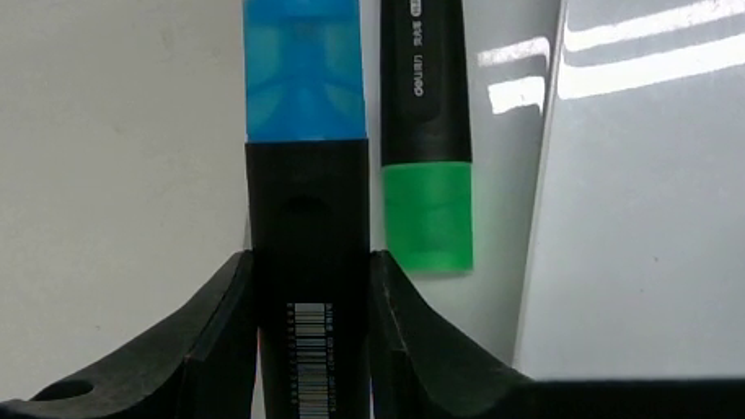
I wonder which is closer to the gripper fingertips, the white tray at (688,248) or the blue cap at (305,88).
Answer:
the blue cap
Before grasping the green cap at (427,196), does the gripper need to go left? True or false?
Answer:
false
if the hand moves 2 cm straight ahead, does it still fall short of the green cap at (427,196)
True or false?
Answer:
true
